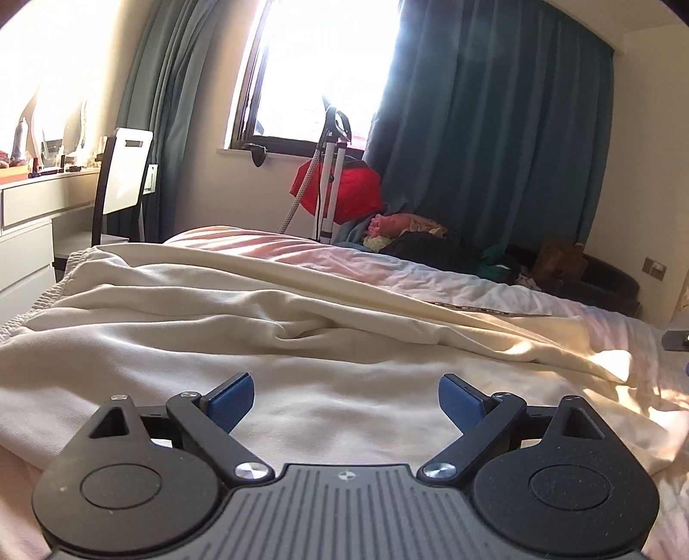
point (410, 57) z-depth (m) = 1.349
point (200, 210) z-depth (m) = 1.728
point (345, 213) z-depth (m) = 1.387
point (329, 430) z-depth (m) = 0.255
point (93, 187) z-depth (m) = 0.939
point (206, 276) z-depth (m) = 0.400
